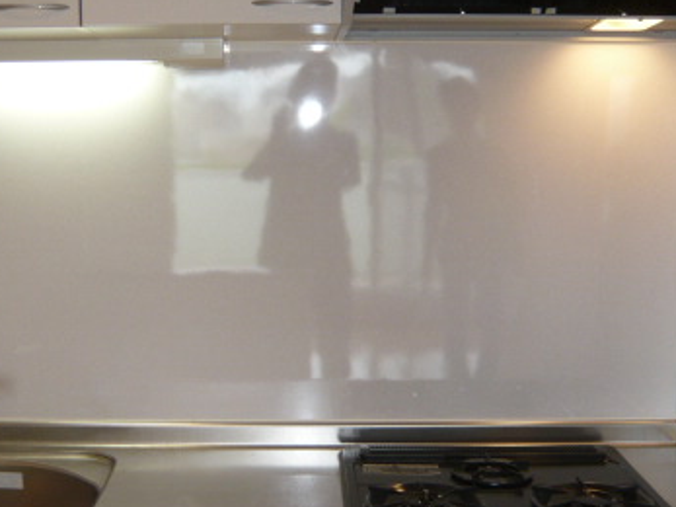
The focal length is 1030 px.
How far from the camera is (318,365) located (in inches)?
98.8

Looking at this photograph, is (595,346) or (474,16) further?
(595,346)

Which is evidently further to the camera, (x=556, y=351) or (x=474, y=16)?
(x=556, y=351)

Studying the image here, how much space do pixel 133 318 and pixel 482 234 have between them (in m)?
0.87

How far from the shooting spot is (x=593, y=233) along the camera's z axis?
8.26ft

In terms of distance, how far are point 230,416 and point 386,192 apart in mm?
665

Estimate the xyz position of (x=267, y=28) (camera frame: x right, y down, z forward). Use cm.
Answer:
(-15, -47, 217)

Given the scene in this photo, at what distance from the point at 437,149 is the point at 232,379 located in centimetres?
74

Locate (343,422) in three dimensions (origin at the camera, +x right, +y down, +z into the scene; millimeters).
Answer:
(14, 416, 2529)

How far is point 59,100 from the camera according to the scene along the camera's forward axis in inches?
95.4

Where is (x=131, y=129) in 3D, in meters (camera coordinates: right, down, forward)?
(-0.49, -0.29, 2.44)

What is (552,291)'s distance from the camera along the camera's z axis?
252cm

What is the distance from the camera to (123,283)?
247 cm

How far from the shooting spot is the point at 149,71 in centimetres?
244

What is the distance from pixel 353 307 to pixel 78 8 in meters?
0.94

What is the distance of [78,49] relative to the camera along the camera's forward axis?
2200 mm

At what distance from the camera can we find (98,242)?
2457mm

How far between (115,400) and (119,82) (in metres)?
0.77

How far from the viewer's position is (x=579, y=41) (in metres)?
2.48

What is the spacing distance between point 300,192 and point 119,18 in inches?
24.6
